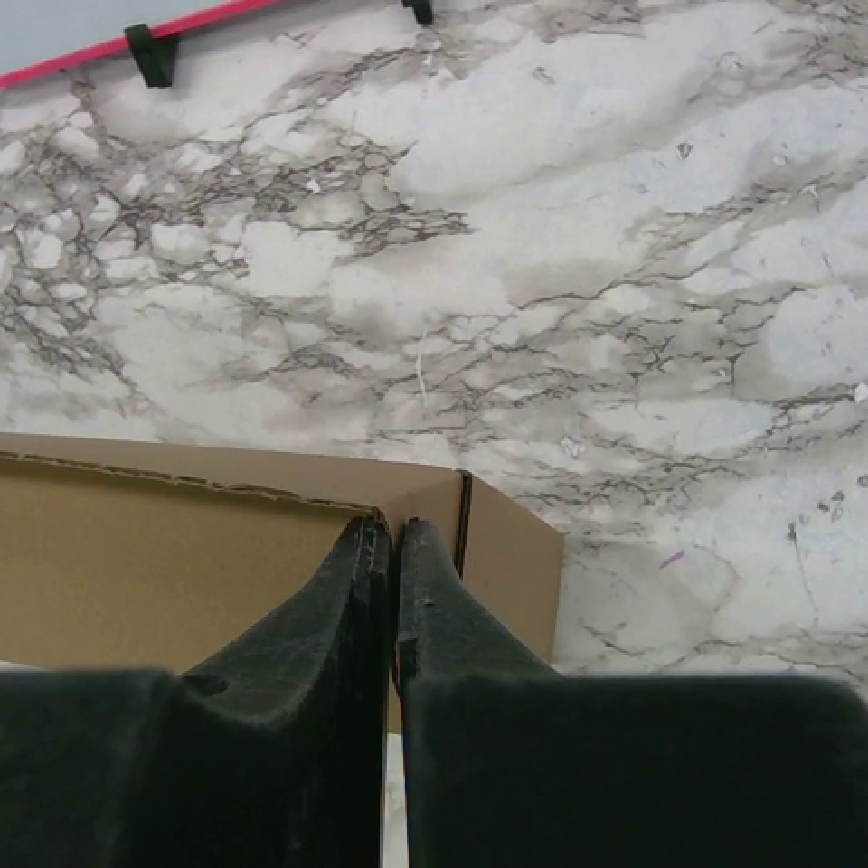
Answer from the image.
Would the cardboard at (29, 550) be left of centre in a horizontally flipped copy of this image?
no
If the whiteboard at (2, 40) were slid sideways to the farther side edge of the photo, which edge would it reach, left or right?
right
